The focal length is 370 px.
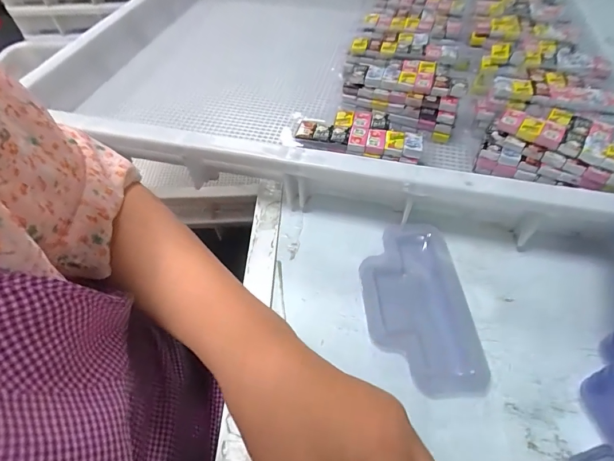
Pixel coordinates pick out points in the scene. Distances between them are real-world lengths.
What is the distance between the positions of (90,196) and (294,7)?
464 mm

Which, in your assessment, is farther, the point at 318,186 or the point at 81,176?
the point at 318,186

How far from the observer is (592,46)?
1.378 ft

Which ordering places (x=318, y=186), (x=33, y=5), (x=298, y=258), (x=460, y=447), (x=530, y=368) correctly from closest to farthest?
(x=460, y=447) → (x=530, y=368) → (x=298, y=258) → (x=318, y=186) → (x=33, y=5)

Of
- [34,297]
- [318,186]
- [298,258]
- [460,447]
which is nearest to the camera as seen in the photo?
[34,297]

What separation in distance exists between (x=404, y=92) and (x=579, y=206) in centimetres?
18.7

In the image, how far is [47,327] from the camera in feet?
0.534

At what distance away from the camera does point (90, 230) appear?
0.782 ft

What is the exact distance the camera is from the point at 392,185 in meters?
0.301

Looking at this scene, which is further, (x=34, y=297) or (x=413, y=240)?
(x=413, y=240)

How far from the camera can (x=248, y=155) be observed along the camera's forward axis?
0.310m

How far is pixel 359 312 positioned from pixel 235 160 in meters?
0.164

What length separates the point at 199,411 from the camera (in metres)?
0.295

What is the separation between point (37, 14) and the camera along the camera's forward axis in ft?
2.569

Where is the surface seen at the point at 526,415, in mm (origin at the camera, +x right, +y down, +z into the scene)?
(143, 121, 240)

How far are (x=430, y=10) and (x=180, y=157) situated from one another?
367mm

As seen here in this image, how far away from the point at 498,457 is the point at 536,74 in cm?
34.3

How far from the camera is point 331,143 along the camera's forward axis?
338mm

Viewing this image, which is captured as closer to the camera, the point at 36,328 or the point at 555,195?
the point at 36,328

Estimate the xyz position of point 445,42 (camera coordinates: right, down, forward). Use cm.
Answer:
(15.9, -21.6, 42.4)

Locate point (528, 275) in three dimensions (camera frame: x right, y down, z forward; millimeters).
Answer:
(185, 37, 308)

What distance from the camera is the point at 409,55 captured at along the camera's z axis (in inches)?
15.77

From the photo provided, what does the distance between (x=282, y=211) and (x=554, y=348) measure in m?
0.245
